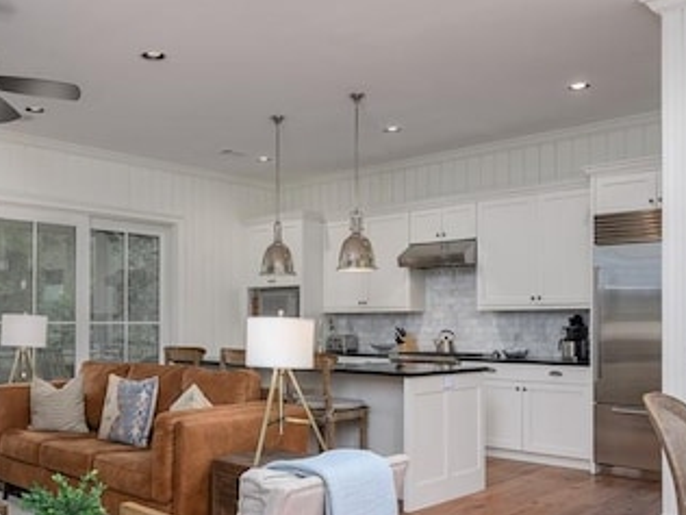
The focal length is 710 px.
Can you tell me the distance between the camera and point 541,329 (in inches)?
271

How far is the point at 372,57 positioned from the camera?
15.5 ft

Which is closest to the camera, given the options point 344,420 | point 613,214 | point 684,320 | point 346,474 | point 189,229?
point 346,474

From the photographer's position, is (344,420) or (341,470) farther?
(344,420)

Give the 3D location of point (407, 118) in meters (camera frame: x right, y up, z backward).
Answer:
(0.48, 1.12, -6.11)

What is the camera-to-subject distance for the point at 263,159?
7.36 m

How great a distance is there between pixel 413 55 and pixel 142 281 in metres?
3.86

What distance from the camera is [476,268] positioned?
276 inches

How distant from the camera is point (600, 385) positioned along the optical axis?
5783mm

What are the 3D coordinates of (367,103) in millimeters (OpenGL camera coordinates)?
(156, 1158, -5648)

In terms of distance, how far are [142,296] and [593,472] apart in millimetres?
4447

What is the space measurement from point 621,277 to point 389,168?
9.61 ft

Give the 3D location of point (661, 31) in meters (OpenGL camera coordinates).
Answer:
(1.73, 1.24, -4.43)

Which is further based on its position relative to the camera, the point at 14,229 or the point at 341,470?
the point at 14,229

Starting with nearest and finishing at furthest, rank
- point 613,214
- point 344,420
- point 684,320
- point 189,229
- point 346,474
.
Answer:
1. point 346,474
2. point 684,320
3. point 344,420
4. point 613,214
5. point 189,229

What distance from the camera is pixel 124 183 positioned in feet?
23.0

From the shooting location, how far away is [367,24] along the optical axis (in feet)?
13.8

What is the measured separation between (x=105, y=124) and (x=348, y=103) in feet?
6.73

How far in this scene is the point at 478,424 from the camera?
5187 millimetres

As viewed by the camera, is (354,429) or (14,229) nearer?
(354,429)

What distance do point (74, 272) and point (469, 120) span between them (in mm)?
3809

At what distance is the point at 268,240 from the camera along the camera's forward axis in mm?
8087

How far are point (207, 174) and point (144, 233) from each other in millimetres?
1008
